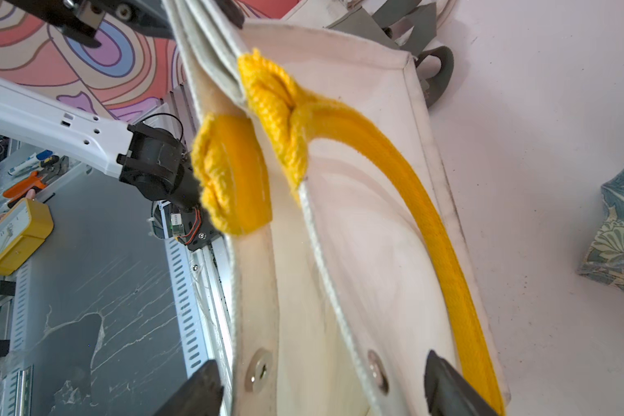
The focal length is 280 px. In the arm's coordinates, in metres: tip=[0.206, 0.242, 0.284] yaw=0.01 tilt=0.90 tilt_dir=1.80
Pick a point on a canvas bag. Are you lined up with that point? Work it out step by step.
Canvas bag: pixel (339, 309)
Spot straight below the gripper: (386, 355)
Offset right in the picture ≈ 0.008 m (measured in the arm's xy plane; from this camera angle, the point appears left of the landing spot)
Offset up in the picture ≈ 0.018 m
Picture right, in the arm's axes = (cos(yaw), sin(yaw)) = (cos(0.01), sin(0.01)) = (1.000, 0.010)
Picture up, in the arm's axes = (-sin(yaw), cos(yaw)) = (-0.010, 1.000)
Move = offset right × picture right + offset up × picture up = 0.008 × (1.000, 0.010) + 0.018 × (-0.010, 1.000) = (0.008, 0.018) m
New position = tip + move = (0.206, 0.242) + (0.008, 0.018) = (0.214, 0.260) m
Length of the move = √(0.008² + 0.018²) = 0.01970 m
Lined up (within 0.02 m)? 0.01970 < 0.02, so yes
